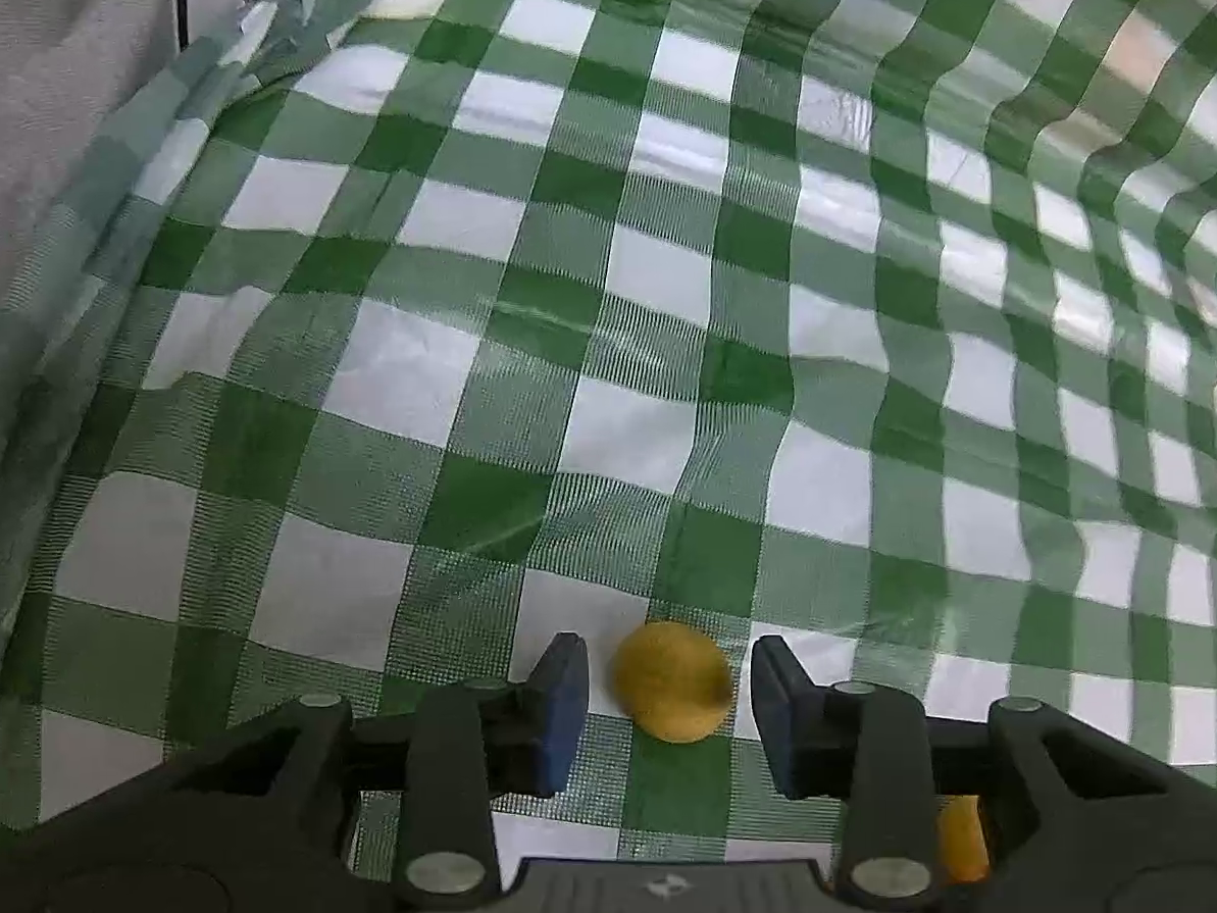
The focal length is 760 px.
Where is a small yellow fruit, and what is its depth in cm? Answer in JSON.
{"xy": [674, 677], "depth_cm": 16.7}
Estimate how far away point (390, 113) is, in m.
0.22
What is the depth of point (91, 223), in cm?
14.6
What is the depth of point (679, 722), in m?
0.17
